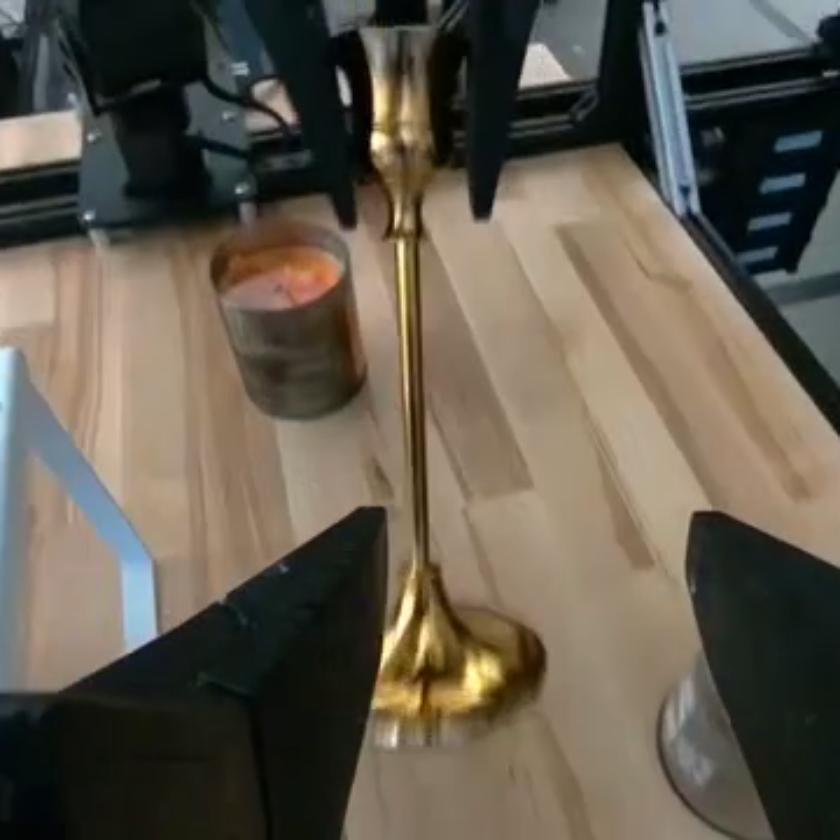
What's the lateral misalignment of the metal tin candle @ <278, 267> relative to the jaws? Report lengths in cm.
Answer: Left: 12.2 cm
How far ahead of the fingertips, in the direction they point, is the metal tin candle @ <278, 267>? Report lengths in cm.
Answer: 33.6 cm
